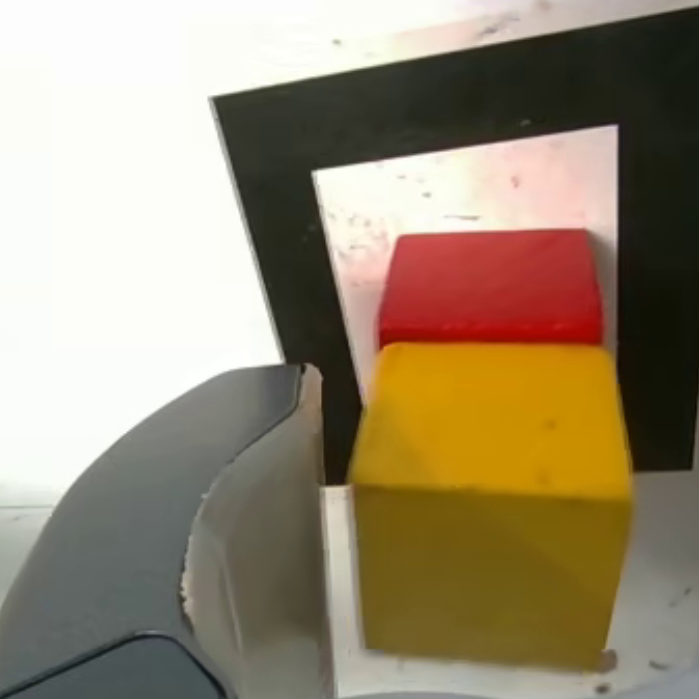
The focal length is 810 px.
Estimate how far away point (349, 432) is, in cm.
21.5
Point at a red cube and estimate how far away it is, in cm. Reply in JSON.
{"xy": [521, 285], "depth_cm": 15.2}
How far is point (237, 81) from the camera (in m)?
0.164
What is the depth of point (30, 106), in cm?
17.5
